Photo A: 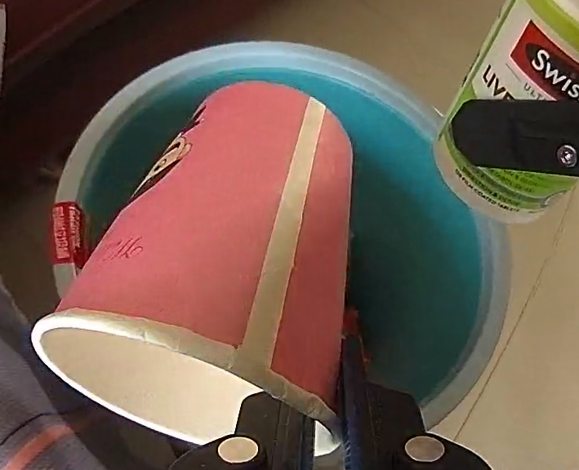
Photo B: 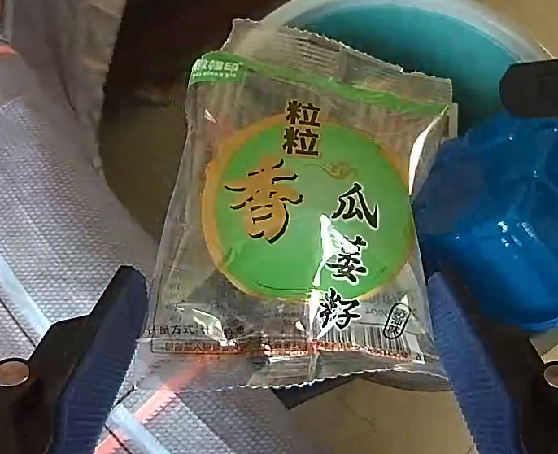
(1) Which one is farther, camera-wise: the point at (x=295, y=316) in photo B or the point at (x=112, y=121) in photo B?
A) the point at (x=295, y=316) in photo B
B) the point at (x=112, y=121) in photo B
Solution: B)
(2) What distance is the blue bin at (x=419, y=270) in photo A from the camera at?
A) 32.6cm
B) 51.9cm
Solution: A)
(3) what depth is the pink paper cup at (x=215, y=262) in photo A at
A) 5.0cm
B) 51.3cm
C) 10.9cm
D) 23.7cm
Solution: C)
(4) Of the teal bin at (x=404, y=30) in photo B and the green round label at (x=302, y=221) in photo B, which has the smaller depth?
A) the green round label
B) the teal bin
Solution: A)
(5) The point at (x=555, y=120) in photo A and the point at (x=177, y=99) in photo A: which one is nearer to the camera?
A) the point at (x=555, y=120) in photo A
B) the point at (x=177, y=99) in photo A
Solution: A)
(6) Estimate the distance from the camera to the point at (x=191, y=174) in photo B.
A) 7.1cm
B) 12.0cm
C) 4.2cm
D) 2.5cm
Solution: B)
